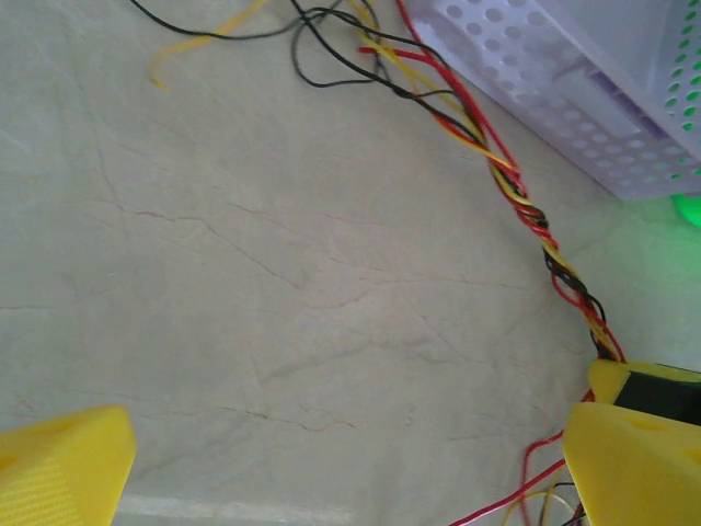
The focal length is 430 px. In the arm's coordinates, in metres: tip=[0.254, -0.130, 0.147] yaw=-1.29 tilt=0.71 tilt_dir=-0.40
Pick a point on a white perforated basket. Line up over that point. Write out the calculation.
White perforated basket: pixel (599, 76)
Going straight down, the gripper lands at: (217, 356)
Offset right in the picture ≈ 0.178 m
Offset up in the picture ≈ 0.145 m
Picture right, in the arm's axes = (cos(yaw), sin(yaw)) = (cos(-1.29), sin(-1.29)) = (0.277, -0.961)
Picture up, in the arm's axes = (-sin(yaw), cos(yaw)) = (0.961, 0.277)
Move = offset right * picture right + offset up * picture up = 0.178 * (0.277, -0.961) + 0.145 * (0.961, 0.277) = (0.189, -0.131) m
Goal = tip + move = (0.254, -0.130) + (0.189, -0.131) = (0.443, -0.261) m
Distance to move = sqrt(0.189^2 + (-0.131)^2) = 0.230 m
Lined up already (within 0.02 m)? 0.230 >= 0.02, so no
